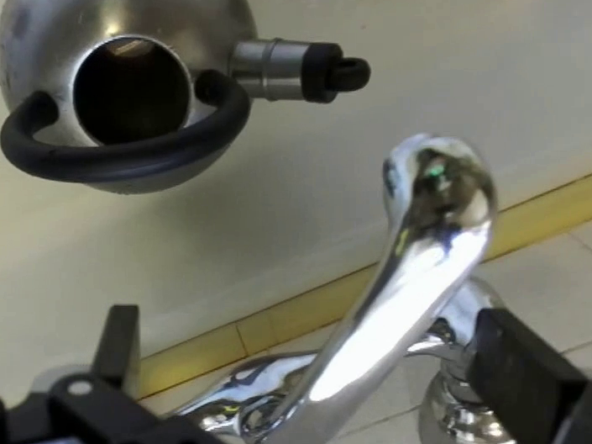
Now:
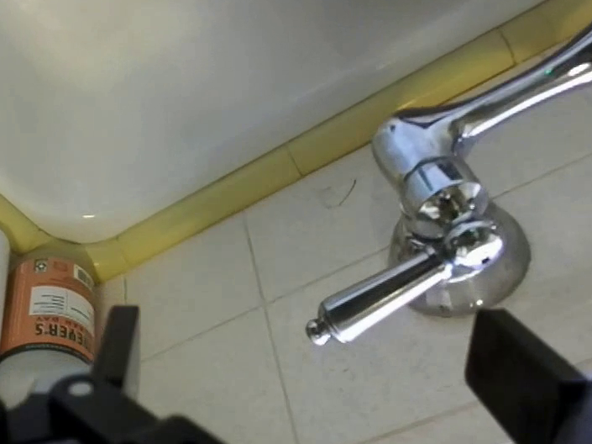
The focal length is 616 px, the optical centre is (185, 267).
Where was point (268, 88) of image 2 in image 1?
[48, 343]
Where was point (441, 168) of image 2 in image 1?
out of view
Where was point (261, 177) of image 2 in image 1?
hidden
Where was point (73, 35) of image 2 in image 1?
out of view
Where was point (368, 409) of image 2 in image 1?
out of view
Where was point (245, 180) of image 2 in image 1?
hidden
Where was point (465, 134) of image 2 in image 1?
out of view
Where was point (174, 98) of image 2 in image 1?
out of view
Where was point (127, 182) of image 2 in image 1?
out of view
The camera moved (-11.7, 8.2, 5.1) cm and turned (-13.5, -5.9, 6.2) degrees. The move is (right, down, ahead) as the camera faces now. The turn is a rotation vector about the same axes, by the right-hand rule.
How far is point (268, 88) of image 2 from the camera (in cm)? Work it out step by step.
Same point in image 1: (48, 343)
Lens distortion: small
Corrected for the turn = (48, 343) rotated by (13.5, 5.9, -6.2) degrees = (115, 208)
Shift in x = 115 − 268 = -153 px
Pixels from centre = 115 − 185 = -70 px
Depth = (focal length × move right − pixels from centre × move ahead) ÷ shift = (616 × (-11.7) − (-70) × 5.1) ÷ (-153) = (-7207.2 − (-357)) ÷ (-153) = -6850.2 ÷ (-153) = 44.8 cm
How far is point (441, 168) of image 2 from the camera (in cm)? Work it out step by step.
Same point in image 1: out of view, so can't triangulate
Estimated depth ≈ 24.9 cm
